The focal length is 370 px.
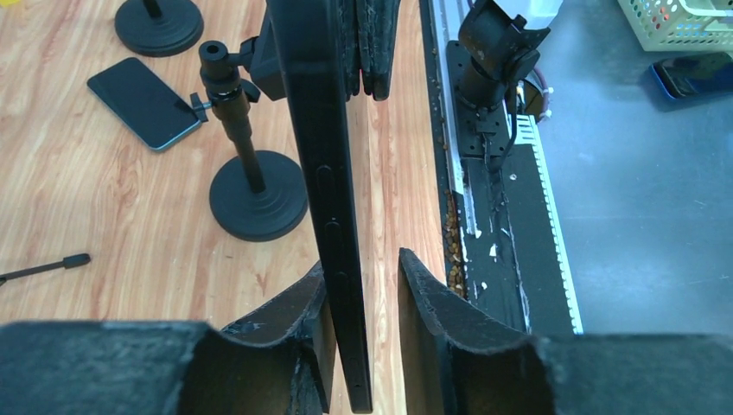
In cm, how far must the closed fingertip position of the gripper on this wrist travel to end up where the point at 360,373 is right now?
4.9

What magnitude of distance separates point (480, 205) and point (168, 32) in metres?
0.472

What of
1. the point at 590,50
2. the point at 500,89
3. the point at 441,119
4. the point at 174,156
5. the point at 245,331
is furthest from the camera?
the point at 590,50

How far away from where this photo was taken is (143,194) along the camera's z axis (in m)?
0.423

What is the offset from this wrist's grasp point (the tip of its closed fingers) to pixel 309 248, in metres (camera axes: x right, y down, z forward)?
(-0.070, 0.024, 0.271)

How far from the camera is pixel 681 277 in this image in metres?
0.456

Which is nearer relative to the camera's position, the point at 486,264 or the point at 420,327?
the point at 420,327

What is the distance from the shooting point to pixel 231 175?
1.402 ft

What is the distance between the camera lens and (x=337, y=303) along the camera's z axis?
0.296ft

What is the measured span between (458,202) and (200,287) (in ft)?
1.017

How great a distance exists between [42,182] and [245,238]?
0.783 ft

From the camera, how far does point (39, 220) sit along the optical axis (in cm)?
39.8

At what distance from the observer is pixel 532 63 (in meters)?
0.420

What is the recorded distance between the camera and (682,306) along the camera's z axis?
441mm

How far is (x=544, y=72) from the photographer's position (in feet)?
1.863

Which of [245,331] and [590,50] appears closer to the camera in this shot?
[245,331]

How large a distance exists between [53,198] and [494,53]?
51.4cm

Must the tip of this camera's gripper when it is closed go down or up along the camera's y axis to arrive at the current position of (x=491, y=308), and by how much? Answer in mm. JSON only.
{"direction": "down", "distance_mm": 91}

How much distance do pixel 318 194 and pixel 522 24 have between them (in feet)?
1.316

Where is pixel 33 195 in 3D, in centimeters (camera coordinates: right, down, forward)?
(-37.6, -1.7, 40.8)

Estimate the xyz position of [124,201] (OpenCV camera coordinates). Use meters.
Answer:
(-0.280, -0.011, 0.417)

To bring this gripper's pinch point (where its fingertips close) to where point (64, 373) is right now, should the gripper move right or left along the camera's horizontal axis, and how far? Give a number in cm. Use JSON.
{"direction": "left", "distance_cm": 2.5}

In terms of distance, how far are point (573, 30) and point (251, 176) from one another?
574mm

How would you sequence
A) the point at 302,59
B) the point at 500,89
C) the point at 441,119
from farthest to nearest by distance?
the point at 441,119, the point at 500,89, the point at 302,59

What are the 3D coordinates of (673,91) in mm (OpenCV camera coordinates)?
(457, -183, 562)

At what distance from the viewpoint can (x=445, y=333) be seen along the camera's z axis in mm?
71

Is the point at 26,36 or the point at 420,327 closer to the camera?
the point at 420,327
